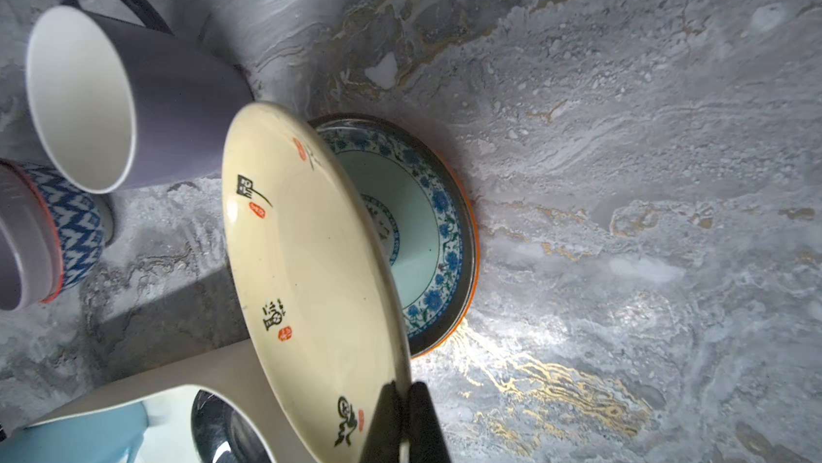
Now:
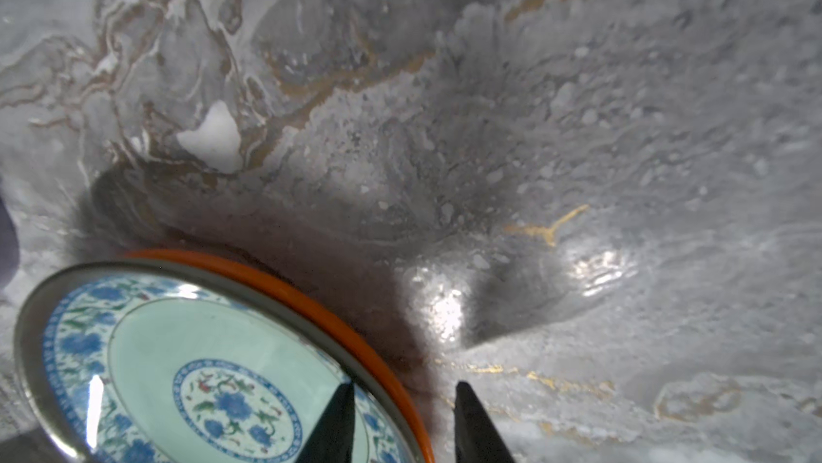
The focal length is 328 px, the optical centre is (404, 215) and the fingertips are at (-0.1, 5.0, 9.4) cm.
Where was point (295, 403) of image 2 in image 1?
[400, 222]
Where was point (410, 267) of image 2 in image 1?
[474, 139]
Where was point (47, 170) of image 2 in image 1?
[288, 90]
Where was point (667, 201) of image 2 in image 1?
[606, 96]
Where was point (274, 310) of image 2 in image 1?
[404, 138]
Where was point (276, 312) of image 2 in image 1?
[404, 140]
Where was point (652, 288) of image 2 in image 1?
[602, 146]
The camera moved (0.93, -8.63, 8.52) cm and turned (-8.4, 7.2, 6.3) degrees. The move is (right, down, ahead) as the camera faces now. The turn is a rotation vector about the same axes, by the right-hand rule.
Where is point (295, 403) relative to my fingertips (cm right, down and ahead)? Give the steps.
In image 1: (400, 222)
Lens distortion: small
With the camera's turn undone = (400, 222) rotated by (8.4, -7.2, -6.3) degrees = (356, 176)
Parallax in y = 176 - 403 = -227 px
Pixels from centre = 176 - 215 = -39 px
Depth = (focal length * move down - pixels from centre * move ahead) / parallax = (328 * (-8.63) - (-39) * 8.52) / (-227) = (-2830.64 - (-332.28)) / (-227) = -2498.36 / (-227) = 11.0 cm
Right of the camera ≈ -3.6 cm
Down from the camera ≈ 5.9 cm
Offset = (right, down, depth) - fingertips = (-3.6, 5.9, 11.0) - (-0.1, 5.0, 9.4) = (-3.5, 0.9, 1.6) cm
Between the fingers? maybe
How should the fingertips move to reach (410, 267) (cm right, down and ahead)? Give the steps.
In image 1: (474, 139)
Lens distortion: small
With the camera's turn undone = (474, 139) rotated by (8.4, -7.2, -6.3) degrees = (422, 83)
Parallax in y = 83 - 267 = -184 px
Pixels from centre = 83 - 215 = -132 px
Depth = (focal length * move down - pixels from centre * move ahead) / parallax = (328 * (-8.63) - (-132) * 8.52) / (-184) = (-2830.64 - (-1124.64)) / (-184) = -1706 / (-184) = 9.3 cm
Right of the camera = (x - centre x) * depth / focal length = (410 - 404) * 9.3 / 328 = 0.2 cm
Down from the camera = (y - centre y) * depth / focal length = (267 - 215) * 9.3 / 328 = 1.5 cm
Offset = (right, down, depth) - fingertips = (0.2, 1.5, 9.3) - (-0.1, 5.0, 9.4) = (0.3, -3.5, -0.1) cm
Between the fingers? no
